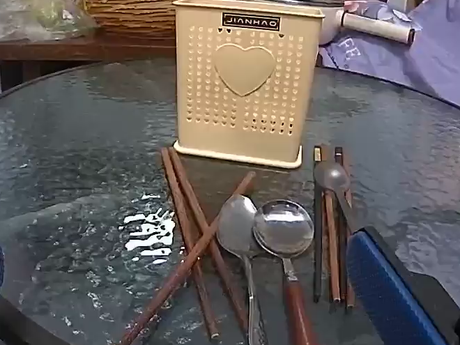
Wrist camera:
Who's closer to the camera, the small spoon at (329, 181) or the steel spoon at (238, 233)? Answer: steel spoon
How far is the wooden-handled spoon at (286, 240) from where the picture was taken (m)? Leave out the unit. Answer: 0.289
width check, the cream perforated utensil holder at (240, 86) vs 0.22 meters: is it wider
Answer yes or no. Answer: no
